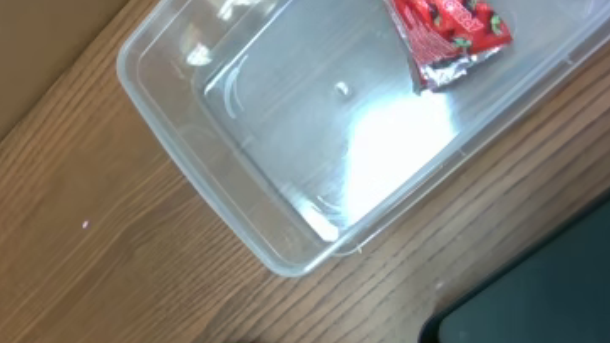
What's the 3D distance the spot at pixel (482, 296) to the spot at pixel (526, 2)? 199 mm
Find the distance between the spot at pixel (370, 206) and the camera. 407 mm
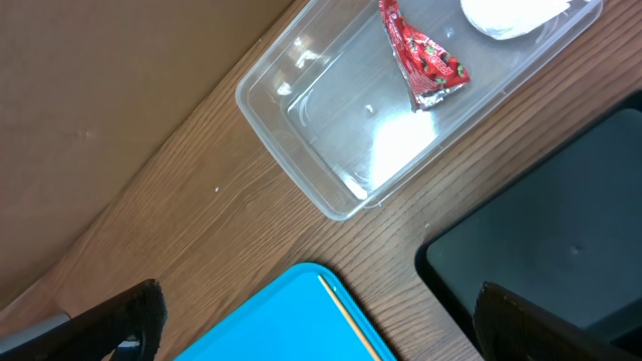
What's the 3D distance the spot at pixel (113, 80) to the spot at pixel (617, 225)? 554 mm
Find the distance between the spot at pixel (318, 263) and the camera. 428 mm
